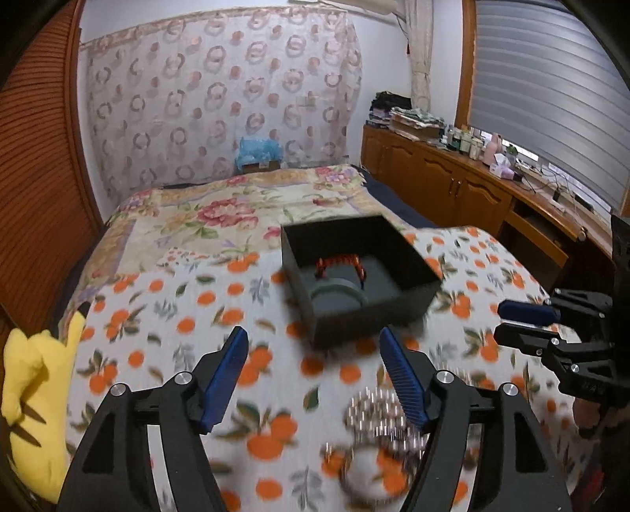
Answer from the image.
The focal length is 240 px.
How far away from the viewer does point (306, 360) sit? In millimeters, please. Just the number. 204
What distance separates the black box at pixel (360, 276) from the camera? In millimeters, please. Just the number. 281
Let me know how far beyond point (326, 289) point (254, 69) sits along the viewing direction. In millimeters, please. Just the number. 1101
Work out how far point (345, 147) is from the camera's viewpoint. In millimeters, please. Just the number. 2002
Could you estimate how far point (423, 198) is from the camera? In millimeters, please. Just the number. 1561
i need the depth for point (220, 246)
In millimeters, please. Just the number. 781
